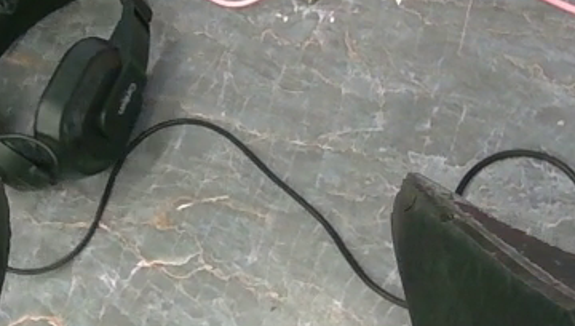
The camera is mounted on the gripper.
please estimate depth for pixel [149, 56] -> about 470 mm
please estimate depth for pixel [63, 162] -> about 406 mm
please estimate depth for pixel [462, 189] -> about 368 mm
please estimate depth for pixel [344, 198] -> about 387 mm
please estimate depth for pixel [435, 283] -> about 127 mm
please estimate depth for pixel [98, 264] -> about 417 mm
